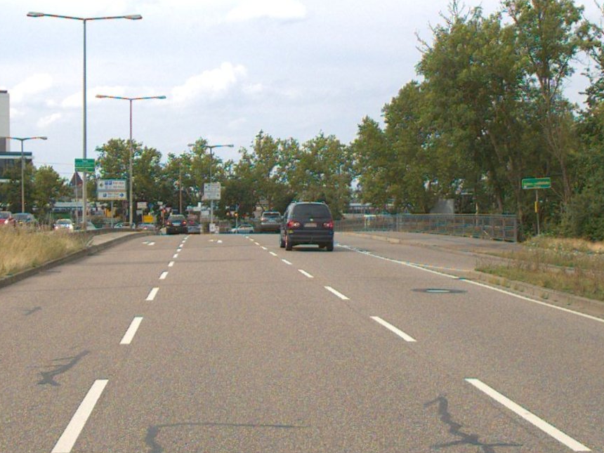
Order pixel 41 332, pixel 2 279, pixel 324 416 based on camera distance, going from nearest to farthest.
pixel 324 416 → pixel 41 332 → pixel 2 279

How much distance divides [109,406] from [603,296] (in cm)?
1173

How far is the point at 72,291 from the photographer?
71.9 feet

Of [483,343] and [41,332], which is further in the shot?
[41,332]

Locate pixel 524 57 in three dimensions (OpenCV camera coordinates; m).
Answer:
(8.77, -6.38, 45.25)

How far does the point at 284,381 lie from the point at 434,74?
36447 millimetres

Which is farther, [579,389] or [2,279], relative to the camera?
[2,279]

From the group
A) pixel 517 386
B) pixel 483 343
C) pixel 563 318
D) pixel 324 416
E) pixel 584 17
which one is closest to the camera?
pixel 324 416

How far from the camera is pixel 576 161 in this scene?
49165 mm

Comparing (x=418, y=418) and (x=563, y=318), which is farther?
(x=563, y=318)

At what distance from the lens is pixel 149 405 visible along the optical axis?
890cm

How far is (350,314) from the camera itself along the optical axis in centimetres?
1634

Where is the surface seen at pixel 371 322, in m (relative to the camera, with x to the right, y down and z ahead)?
(0.92, 1.22, 15.16)

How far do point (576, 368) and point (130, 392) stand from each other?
445cm

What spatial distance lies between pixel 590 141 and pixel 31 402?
38664mm

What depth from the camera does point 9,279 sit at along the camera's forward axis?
931 inches

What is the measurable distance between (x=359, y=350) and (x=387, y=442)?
5.04 metres

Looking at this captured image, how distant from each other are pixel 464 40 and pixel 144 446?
1646 inches

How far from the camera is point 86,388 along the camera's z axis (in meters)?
9.66

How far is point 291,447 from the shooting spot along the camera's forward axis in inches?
289

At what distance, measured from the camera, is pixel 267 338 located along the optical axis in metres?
13.5

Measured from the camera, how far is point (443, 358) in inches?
462

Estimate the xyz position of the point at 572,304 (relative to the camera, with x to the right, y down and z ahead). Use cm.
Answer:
(439, 121, 1878)
